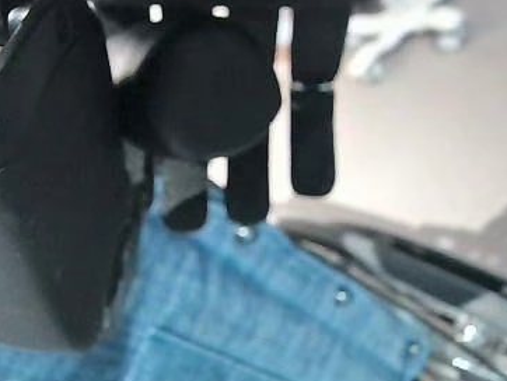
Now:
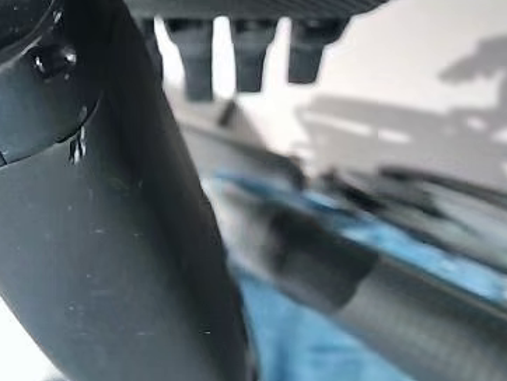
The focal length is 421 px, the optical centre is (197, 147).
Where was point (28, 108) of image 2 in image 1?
moved
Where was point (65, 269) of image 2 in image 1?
moved
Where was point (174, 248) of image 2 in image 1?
on the gripper
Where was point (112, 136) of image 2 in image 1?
on the gripper
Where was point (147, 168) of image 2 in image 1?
on the gripper
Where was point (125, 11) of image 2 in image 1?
on the gripper
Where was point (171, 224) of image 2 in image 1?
on the gripper
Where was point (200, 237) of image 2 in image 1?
on the gripper
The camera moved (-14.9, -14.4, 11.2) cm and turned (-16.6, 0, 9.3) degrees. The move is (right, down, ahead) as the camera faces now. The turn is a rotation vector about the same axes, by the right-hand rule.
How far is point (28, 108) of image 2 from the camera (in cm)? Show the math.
Match in image 1: it moved, so can't triangulate
Depth ≈ 6.0 cm
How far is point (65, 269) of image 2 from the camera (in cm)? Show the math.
Match in image 1: it moved, so can't triangulate
Depth ≈ 7.3 cm
